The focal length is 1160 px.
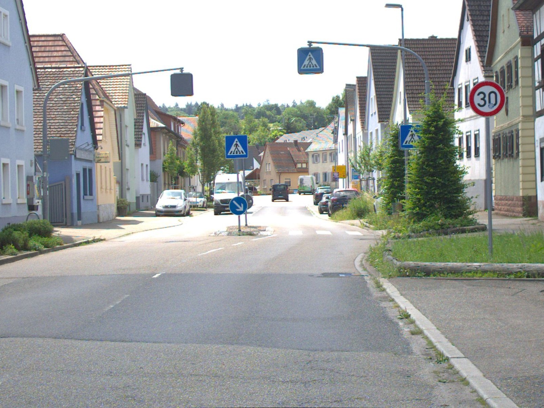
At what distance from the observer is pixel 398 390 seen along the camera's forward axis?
887 cm

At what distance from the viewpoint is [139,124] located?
76.3 m

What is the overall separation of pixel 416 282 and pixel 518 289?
255 cm

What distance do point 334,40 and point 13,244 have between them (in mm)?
14046

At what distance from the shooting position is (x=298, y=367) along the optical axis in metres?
9.93

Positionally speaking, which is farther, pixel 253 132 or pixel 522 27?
pixel 522 27

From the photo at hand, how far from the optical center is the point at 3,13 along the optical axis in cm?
3695

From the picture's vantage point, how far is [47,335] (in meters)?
11.9

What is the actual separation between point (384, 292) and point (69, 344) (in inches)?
265

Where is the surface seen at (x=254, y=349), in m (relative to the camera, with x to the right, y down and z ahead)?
(-0.16, 1.36, 10.95)

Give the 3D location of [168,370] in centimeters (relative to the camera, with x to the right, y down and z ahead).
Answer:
(-85, 137, 963)

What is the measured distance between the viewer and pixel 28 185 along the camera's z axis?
1562 inches

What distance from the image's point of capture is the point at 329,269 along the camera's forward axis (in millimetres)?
21249

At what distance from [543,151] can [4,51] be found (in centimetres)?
1894

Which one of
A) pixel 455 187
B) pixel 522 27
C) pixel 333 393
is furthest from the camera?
pixel 522 27

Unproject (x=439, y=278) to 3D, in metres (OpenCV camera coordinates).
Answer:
(2.66, 1.17, 18.46)

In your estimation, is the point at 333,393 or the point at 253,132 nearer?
the point at 333,393

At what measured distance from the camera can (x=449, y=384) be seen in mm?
9297

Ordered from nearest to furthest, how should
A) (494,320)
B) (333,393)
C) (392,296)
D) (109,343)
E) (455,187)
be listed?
1. (333,393)
2. (109,343)
3. (494,320)
4. (392,296)
5. (455,187)

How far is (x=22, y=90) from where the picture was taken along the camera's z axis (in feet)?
128

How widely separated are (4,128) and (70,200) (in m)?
11.9

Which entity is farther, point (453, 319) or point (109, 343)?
point (453, 319)

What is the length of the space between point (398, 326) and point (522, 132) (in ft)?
105
